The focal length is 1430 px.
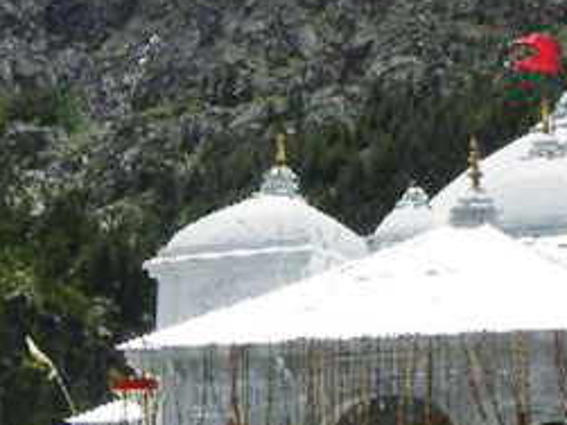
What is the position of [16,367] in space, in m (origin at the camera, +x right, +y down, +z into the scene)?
(-12.08, 7.03, 65.81)

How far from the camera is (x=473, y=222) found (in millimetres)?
23193

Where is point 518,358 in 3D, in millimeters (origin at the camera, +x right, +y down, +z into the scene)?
(2810, 1741, 17036)

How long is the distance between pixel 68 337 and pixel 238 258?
157 feet

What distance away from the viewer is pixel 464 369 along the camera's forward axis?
17.4 metres

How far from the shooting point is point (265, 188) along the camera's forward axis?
29.1 metres

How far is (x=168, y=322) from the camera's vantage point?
26522mm

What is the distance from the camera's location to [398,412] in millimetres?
19965

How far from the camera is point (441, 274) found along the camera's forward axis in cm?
1921

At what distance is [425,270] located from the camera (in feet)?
63.9

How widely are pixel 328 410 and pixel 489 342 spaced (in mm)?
2290

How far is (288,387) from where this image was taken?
1839 cm

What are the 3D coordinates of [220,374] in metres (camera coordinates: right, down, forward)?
(-0.81, 2.09, 18.60)

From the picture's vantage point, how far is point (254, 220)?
88.2ft

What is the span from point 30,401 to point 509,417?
49122 millimetres
